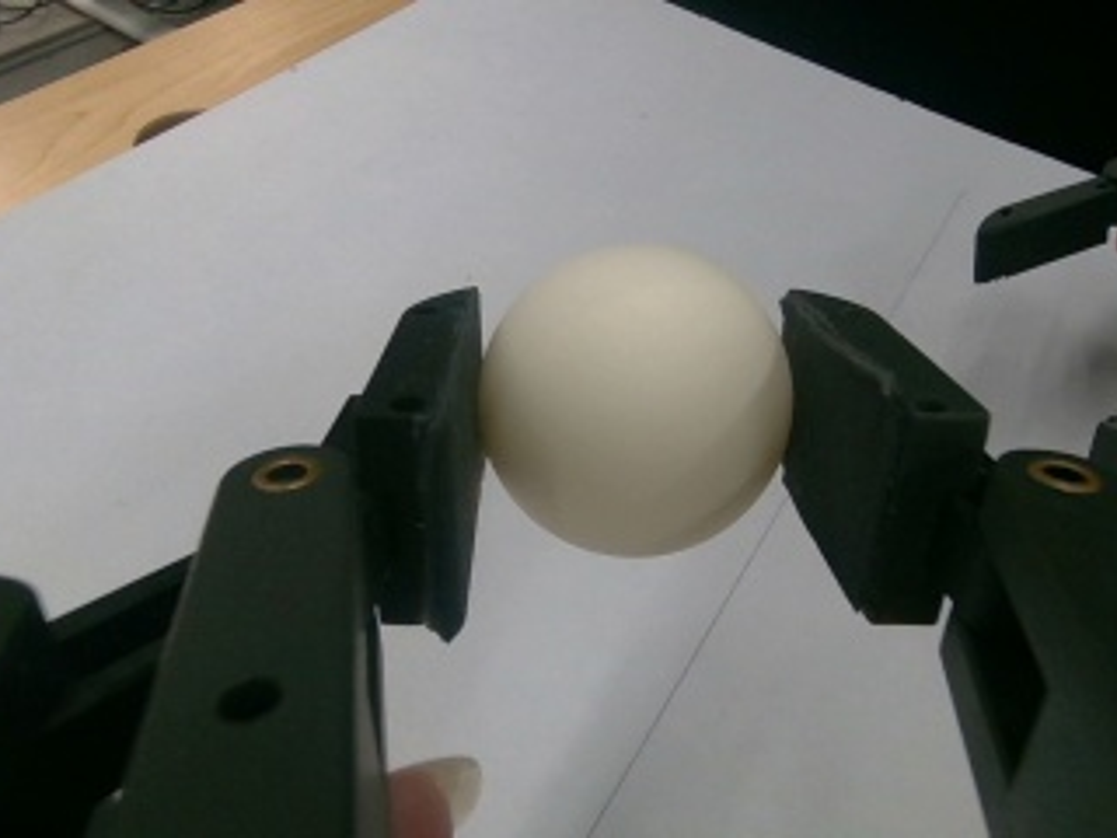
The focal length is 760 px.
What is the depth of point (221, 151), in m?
0.32
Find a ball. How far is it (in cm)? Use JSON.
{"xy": [637, 392], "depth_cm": 9.9}
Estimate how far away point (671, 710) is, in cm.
20.1
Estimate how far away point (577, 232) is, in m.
0.32
